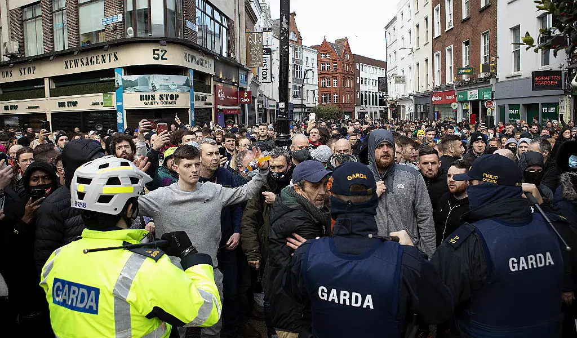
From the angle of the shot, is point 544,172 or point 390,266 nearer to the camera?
point 390,266

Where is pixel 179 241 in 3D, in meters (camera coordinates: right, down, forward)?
(-0.56, 0.37, 2.28)

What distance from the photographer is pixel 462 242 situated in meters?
2.68

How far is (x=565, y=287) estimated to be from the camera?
10.1 ft

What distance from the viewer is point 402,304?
87.4 inches

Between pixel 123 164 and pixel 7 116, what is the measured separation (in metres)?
31.8

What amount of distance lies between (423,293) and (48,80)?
2809 centimetres

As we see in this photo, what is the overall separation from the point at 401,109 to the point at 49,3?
34.8 meters

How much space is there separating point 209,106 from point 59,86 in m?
8.62

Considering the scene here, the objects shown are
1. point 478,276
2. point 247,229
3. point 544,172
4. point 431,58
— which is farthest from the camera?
point 431,58

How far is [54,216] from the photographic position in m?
3.64

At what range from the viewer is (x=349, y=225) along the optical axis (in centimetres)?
236

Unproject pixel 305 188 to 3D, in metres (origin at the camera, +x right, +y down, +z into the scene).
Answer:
(0.14, 0.16, 3.68)

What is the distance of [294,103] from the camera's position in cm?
6950

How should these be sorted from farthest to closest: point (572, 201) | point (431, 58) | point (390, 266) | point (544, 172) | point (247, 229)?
point (431, 58) → point (544, 172) → point (247, 229) → point (572, 201) → point (390, 266)

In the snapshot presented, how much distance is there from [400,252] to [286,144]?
21.4ft

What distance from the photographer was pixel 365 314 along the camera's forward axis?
2262 mm

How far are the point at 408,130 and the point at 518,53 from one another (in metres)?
7.38

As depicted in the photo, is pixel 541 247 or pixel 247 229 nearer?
pixel 541 247

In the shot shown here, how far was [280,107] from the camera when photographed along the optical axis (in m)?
8.99

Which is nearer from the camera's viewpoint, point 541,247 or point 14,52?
point 541,247

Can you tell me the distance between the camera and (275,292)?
3.19 meters

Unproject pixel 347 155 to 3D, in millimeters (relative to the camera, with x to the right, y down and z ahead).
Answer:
(869, -202, 6438)
